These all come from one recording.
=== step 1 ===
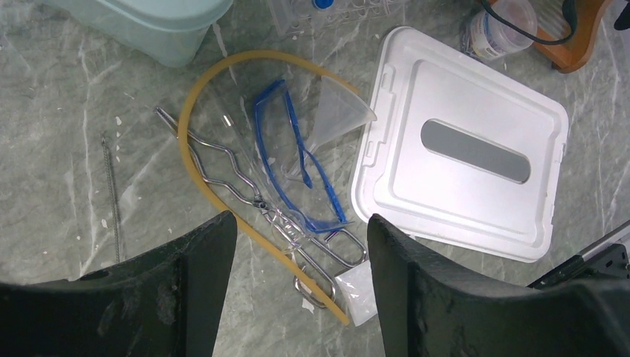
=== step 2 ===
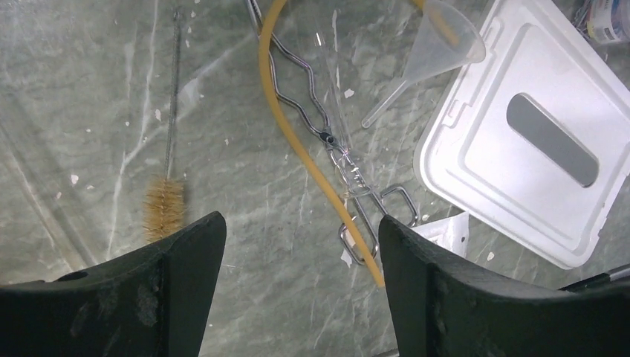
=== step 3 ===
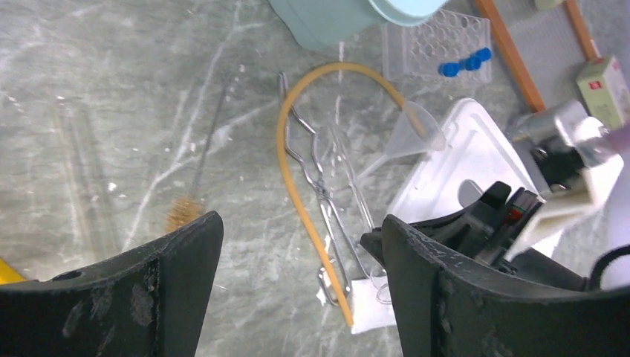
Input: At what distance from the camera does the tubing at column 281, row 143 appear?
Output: 30.3cm
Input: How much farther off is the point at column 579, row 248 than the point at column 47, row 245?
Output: 31.7cm
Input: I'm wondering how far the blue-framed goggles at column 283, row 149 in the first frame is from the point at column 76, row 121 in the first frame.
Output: 16.7cm
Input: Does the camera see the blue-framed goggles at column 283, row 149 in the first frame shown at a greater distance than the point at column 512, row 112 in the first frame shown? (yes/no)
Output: no
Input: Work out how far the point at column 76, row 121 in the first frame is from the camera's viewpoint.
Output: 24.6cm
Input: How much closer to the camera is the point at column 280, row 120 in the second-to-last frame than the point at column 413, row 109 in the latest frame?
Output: 10.3cm
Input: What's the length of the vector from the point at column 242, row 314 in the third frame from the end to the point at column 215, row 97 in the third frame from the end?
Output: 19.4cm
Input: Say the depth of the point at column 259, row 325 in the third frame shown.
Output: 29.8cm
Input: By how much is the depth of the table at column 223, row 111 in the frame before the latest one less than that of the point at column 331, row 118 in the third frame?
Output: 9.5cm
